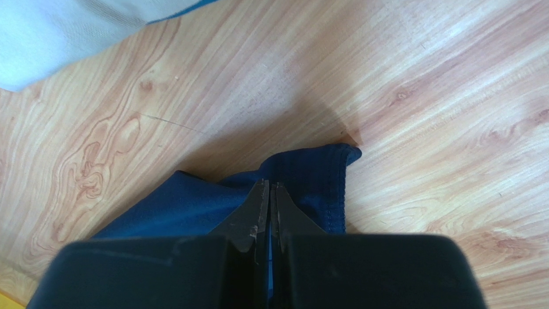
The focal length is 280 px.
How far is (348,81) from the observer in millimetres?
160

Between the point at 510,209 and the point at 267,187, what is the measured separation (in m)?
0.17

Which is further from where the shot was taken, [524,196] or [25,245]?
[25,245]

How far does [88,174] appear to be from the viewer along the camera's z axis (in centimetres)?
25.8

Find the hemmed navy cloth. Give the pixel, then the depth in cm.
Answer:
[325, 175], 17.2 cm

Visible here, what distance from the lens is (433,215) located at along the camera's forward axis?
202 mm

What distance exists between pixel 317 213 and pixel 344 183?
2.4 cm

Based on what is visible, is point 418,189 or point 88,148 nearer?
point 418,189

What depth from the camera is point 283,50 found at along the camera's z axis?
15.7cm

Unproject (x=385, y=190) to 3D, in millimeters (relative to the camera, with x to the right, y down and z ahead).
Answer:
(78, 26, 199)

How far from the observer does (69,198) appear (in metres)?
0.29

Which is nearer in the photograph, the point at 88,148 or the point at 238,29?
the point at 238,29

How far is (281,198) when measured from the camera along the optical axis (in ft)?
0.37

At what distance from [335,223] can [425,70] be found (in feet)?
0.32

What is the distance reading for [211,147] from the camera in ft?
0.68

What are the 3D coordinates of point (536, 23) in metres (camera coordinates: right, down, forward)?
(0.118, -0.059, 0.127)

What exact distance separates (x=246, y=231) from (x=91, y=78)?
18.2 cm

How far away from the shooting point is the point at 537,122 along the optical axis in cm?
15.2
